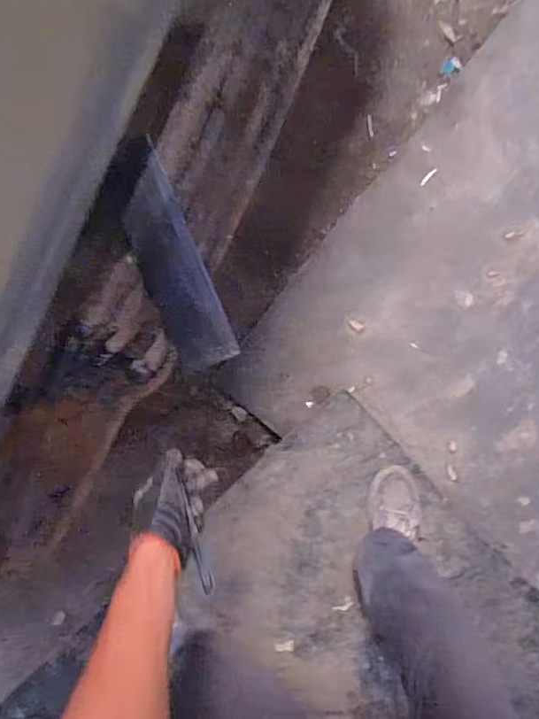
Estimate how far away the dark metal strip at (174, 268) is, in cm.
76.4
